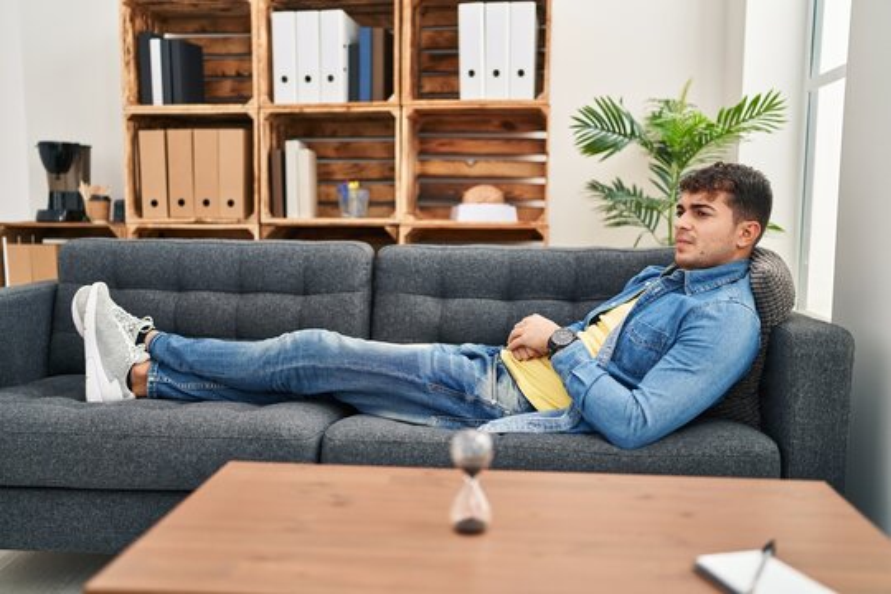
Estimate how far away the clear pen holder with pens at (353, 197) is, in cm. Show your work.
Opposite edges: (353, 181), (353, 217)
Actual size: about 15.5 cm
Size in pixels = 217 - 181 = 36 px
Focal length: about 770 px
Depth = focal length * actual size / size in pixels = 770 * 15.5 / 36 = 331.5 cm
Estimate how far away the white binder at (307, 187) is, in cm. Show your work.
Opposite edges: (306, 147), (308, 218)
Actual size: about 29.4 cm
Size in pixels = sqrt((308 - 306)^2 + (218 - 147)^2) = 71 px
Depth = focal length * actual size / size in pixels = 770 * 29.4 / 71 = 318.8 cm
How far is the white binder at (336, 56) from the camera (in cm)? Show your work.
Opposite edges: (338, 9), (338, 103)
Actual size: about 37.4 cm
Size in pixels = 103 - 9 = 94 px
Depth = focal length * actual size / size in pixels = 770 * 37.4 / 94 = 306.4 cm
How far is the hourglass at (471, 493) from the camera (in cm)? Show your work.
Opposite edges: (471, 429), (471, 535)
Actual size: about 13.7 cm
Size in pixels = 535 - 429 = 106 px
Depth = focal length * actual size / size in pixels = 770 * 13.7 / 106 = 99.5 cm
